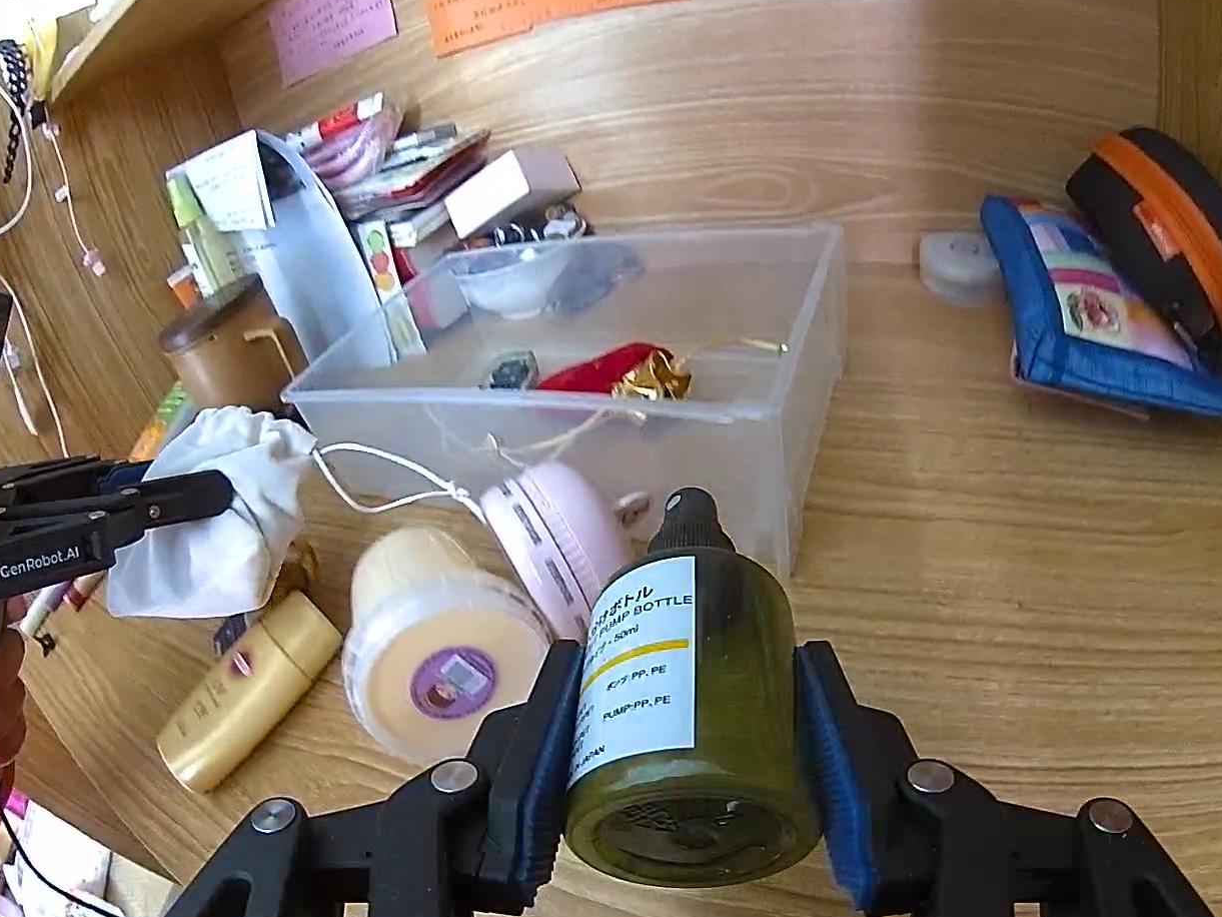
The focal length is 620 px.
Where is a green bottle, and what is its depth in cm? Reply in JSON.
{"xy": [687, 789], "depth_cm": 7.8}
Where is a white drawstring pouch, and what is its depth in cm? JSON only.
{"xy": [214, 568], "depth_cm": 19.4}
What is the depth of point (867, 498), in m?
0.255
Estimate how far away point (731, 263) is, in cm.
31.2
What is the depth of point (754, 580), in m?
0.109
